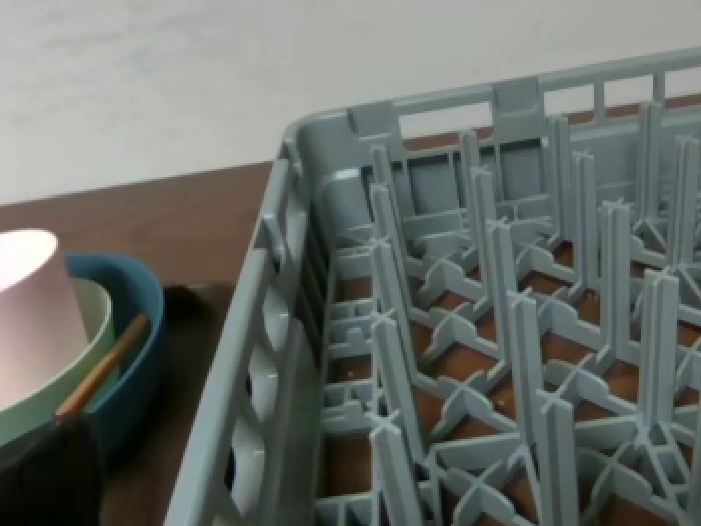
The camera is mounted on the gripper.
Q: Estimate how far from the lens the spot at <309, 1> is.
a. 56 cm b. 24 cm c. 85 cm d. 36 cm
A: a.
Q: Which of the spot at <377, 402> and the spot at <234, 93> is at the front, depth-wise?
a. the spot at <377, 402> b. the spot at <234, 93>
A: a.
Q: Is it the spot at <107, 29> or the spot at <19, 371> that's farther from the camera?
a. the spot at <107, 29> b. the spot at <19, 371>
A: a.
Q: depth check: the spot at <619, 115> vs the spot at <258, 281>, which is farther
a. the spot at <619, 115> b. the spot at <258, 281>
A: a.
